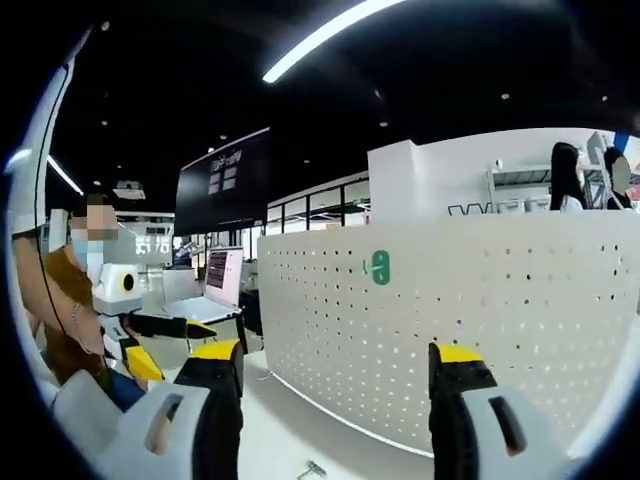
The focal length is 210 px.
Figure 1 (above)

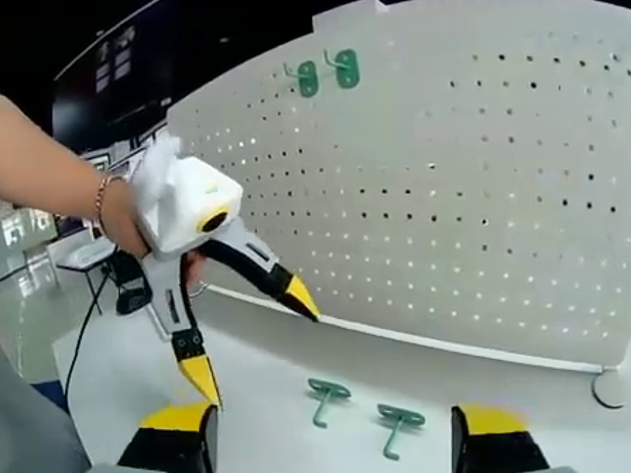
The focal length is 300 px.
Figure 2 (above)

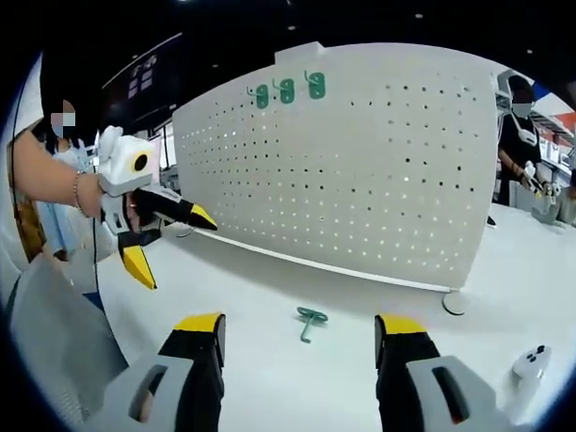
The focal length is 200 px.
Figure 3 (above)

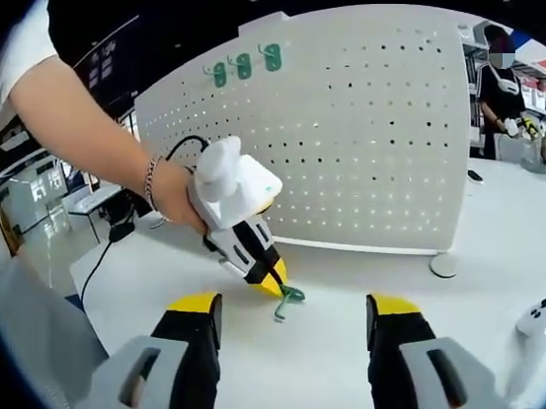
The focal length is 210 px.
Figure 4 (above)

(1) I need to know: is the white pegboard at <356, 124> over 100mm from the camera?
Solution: Yes.
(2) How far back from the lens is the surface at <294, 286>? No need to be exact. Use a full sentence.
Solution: Measured from the camera, the surface at <294, 286> is 281mm away.
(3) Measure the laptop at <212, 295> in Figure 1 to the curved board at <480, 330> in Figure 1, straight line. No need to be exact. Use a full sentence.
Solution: The curved board at <480, 330> in Figure 1 lies at a distance from the laptop at <212, 295> in Figure 1 of about 968mm.
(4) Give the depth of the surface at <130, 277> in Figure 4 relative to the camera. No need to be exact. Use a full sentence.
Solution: In camera coordinates, the surface at <130, 277> in Figure 4 has a depth of 336mm.
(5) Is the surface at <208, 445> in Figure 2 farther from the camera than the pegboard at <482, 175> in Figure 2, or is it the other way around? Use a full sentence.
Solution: Ranking the surface at <208, 445> in Figure 2 and the pegboard at <482, 175> in Figure 2 by depth, the farther comes out as the pegboard at <482, 175> in Figure 2.
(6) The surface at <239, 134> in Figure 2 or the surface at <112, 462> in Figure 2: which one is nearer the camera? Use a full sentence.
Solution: Of the two, the surface at <239, 134> in Figure 2 and the surface at <112, 462> in Figure 2, the one nearest the camera is the surface at <112, 462> in Figure 2.
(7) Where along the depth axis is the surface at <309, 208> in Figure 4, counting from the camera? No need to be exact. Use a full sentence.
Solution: Seen from the camera, the surface at <309, 208> in Figure 4 lies at a depth of 333mm.
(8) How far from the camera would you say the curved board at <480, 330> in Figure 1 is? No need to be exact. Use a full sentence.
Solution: The photo places the curved board at <480, 330> in Figure 1 at a depth of 174mm.
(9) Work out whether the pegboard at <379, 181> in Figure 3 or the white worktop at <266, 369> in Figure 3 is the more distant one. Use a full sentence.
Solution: Of the two, the pegboard at <379, 181> in Figure 3 and the white worktop at <266, 369> in Figure 3, the farther is the pegboard.
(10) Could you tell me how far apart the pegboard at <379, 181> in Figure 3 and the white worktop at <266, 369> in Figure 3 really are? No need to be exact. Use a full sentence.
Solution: From the pegboard at <379, 181> in Figure 3 to the white worktop at <266, 369> in Figure 3 it is 286mm.
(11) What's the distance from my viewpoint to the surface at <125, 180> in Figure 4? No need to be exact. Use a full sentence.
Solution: Along the camera's viewing axis, the surface at <125, 180> in Figure 4 is 196mm out.
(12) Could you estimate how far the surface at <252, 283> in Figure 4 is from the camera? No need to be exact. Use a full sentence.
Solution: The surface at <252, 283> in Figure 4 is at a depth of 239mm.
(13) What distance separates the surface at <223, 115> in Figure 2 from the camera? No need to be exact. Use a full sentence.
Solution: The depth of the surface at <223, 115> in Figure 2 is 407mm.
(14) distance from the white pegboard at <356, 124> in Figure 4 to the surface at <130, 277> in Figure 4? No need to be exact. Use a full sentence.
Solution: distance from the white pegboard at <356, 124> in Figure 4 to the surface at <130, 277> in Figure 4 is roughly 485mm
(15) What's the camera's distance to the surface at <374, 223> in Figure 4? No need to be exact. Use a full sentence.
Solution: The surface at <374, 223> in Figure 4 appears at a camera distance of 291mm.
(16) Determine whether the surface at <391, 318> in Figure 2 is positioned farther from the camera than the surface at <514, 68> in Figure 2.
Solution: Yes.
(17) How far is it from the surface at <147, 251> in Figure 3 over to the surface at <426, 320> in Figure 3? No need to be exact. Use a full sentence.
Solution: The straight-line distance between the surface at <147, 251> in Figure 3 and the surface at <426, 320> in Figure 3 is 660mm.
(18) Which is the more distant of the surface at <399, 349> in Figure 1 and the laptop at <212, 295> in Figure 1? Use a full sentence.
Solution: As for the surface at <399, 349> in Figure 1 and the laptop at <212, 295> in Figure 1, the farther away is the laptop at <212, 295> in Figure 1.
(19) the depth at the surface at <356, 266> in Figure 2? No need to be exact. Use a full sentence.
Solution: Relative to the camera, the surface at <356, 266> in Figure 2 sits at a depth of 350mm.
